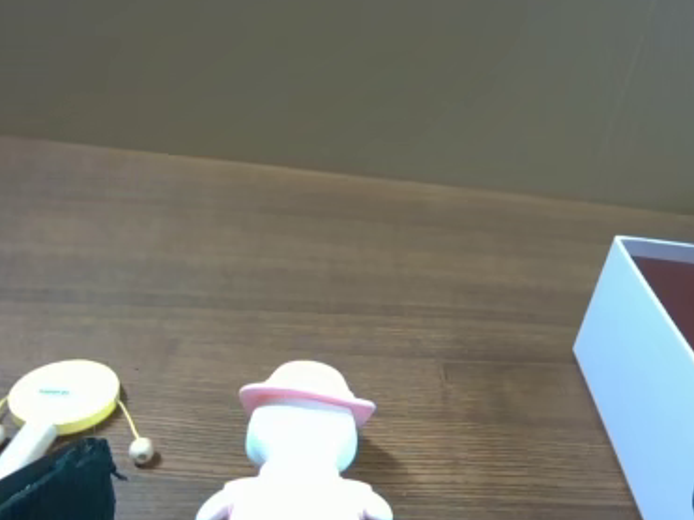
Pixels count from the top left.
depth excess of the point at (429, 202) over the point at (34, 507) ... 19.8 in
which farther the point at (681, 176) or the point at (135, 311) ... The point at (681, 176)
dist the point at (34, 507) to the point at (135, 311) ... 13.2 in
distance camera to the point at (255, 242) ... 19.3 in
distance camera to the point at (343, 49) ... 21.9 in
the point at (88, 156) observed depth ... 23.3 in
